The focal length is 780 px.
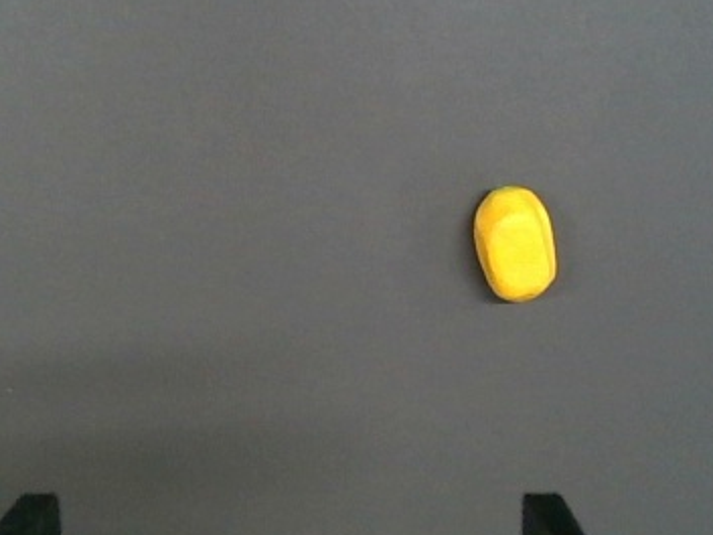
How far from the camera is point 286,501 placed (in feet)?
1.964

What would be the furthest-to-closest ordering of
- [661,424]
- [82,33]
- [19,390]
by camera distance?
[661,424], [19,390], [82,33]

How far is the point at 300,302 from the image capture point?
566 millimetres

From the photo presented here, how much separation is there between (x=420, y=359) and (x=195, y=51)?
0.272 metres

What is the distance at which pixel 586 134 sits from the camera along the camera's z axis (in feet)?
1.814

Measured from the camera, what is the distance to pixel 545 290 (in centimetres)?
57.6

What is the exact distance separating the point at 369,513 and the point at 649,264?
0.920 ft

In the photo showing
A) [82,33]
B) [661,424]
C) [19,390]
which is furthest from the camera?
[661,424]

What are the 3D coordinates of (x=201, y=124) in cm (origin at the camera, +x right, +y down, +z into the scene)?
(-10.7, -9.9, 53.5)

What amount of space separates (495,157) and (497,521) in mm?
281

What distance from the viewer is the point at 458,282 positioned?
0.570 meters

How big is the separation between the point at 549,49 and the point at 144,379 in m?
0.373

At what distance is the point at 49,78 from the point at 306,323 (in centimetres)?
24.8

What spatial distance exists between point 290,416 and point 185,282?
12.7 cm

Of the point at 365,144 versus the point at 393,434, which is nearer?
the point at 365,144

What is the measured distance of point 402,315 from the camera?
57.2 centimetres

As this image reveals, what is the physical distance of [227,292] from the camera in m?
0.561

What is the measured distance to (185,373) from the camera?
572 millimetres

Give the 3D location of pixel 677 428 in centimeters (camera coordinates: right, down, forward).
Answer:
(24.4, 12.3, 60.5)

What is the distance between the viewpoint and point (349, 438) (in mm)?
591

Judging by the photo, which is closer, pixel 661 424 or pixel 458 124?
pixel 458 124

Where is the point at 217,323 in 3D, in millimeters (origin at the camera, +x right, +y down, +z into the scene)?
(-101, 40, 565)

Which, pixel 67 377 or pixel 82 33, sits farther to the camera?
pixel 67 377
